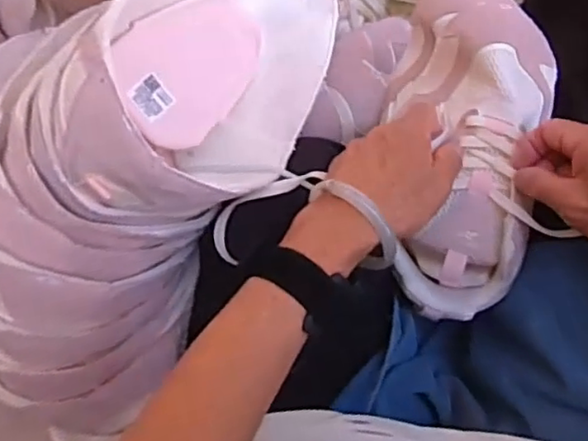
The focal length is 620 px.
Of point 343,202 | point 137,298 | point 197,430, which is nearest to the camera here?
point 197,430

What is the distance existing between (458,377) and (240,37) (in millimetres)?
316

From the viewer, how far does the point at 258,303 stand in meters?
0.348

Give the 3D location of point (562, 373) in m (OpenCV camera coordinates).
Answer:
(0.192, 0.110, 0.438)

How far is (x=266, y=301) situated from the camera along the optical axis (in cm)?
34.9

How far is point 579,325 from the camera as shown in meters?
0.439

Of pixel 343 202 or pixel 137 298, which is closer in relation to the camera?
pixel 343 202

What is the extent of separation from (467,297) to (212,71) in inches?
10.00

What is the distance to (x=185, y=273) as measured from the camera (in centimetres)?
49.7

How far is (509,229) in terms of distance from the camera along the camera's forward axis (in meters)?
0.435

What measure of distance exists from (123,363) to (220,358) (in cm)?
13.8

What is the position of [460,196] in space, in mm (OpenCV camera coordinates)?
(120, -17, 439)

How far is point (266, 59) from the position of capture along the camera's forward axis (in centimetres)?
45.6

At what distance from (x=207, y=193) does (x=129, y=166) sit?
0.048m

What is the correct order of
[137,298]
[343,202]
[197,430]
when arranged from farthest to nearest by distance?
[137,298]
[343,202]
[197,430]

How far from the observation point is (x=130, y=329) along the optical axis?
45.1cm

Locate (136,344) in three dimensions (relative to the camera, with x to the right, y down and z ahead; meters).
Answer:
(-0.100, 0.079, 0.458)

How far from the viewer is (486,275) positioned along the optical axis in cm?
48.7

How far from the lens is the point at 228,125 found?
1.458ft

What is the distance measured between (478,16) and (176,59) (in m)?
0.220

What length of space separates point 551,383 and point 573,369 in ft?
0.062
